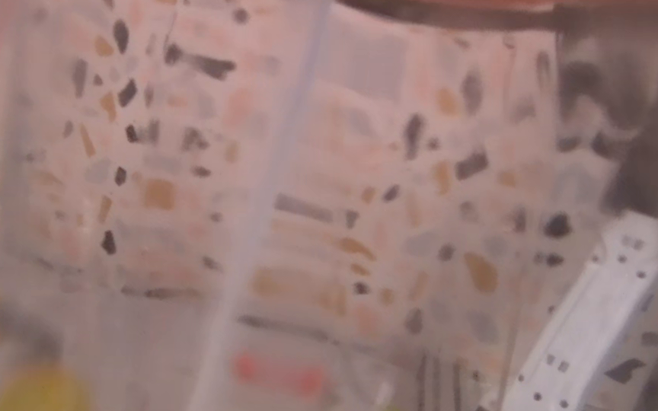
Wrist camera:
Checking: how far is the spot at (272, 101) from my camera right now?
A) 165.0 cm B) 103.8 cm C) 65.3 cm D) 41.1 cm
C) 65.3 cm
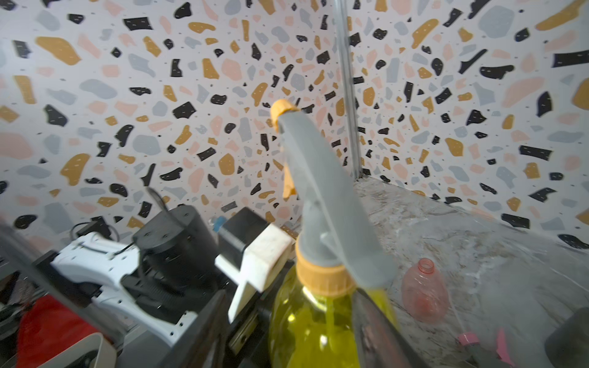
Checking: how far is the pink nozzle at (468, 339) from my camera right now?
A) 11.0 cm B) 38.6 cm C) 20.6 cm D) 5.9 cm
B) 38.6 cm
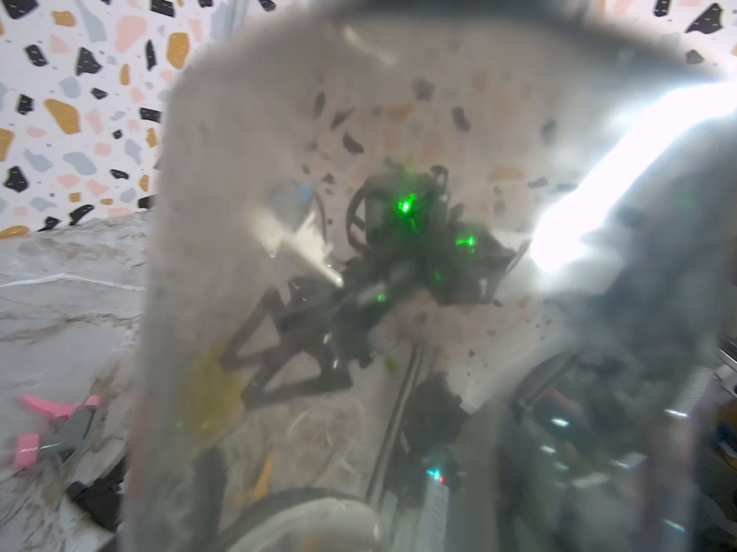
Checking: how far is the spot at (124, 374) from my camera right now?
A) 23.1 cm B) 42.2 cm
B) 42.2 cm
